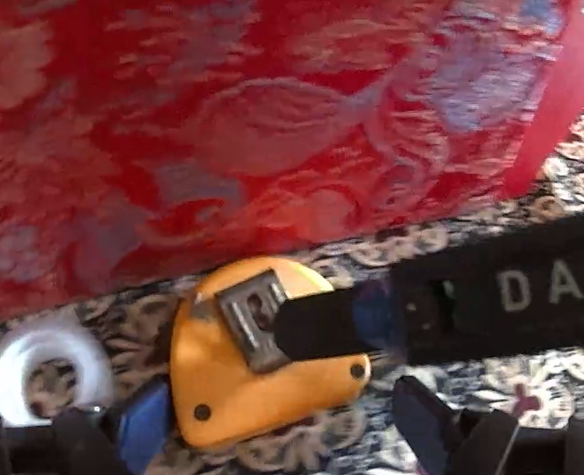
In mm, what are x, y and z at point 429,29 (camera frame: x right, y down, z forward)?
(33, -50, 108)

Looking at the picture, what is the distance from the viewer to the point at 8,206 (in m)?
0.11

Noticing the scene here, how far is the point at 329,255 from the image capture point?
18.6 cm

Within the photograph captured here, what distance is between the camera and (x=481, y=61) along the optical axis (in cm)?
12.3

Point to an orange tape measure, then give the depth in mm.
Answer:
(271, 392), 147 mm

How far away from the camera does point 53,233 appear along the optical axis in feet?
0.42

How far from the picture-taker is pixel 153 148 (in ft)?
0.38

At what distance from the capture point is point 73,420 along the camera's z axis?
0.291 ft

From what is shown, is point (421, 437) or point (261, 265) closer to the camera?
point (421, 437)

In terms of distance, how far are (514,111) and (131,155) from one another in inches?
4.74

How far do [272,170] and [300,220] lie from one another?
1.27 inches

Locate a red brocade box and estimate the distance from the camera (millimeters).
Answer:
(180, 115), 109 millimeters

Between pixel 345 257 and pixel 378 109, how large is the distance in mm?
71

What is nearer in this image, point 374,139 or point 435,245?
point 374,139

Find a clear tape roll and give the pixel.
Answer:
[51, 373]

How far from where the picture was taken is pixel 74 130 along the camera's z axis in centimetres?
10.0

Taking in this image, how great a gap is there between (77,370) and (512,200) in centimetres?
19.7

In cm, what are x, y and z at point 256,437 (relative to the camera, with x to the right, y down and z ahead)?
(-1.1, 6.4, 14.9)

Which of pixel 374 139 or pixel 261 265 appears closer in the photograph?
pixel 374 139

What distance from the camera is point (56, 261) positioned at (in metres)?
0.14
